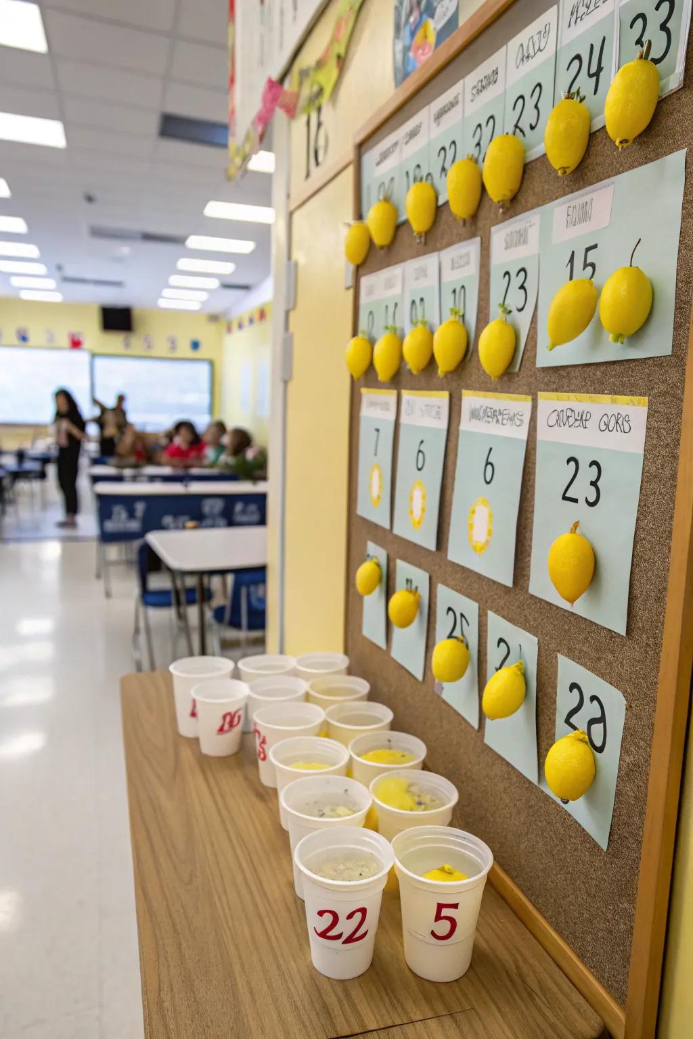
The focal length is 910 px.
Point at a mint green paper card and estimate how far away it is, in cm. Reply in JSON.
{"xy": [588, 494], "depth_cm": 71.9}
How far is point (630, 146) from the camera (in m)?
0.681
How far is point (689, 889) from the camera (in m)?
0.663
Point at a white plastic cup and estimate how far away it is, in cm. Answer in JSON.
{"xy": [440, 901], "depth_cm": 72.3}
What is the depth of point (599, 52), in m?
0.701
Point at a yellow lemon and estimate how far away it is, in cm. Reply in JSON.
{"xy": [632, 99], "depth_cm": 66.0}
